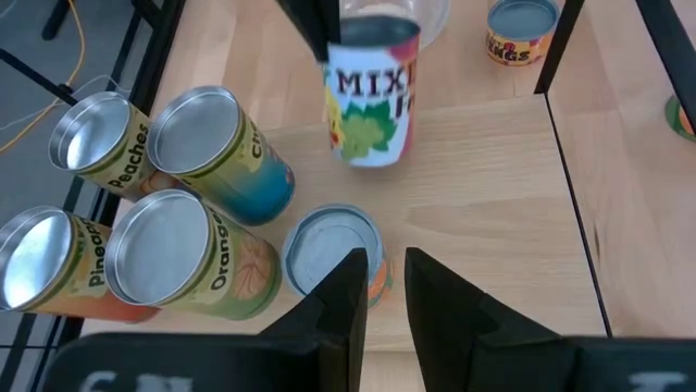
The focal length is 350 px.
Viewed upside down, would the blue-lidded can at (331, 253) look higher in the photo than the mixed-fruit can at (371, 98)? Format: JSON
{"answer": "yes"}
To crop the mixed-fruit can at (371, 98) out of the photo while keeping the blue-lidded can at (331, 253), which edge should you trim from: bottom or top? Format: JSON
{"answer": "top"}
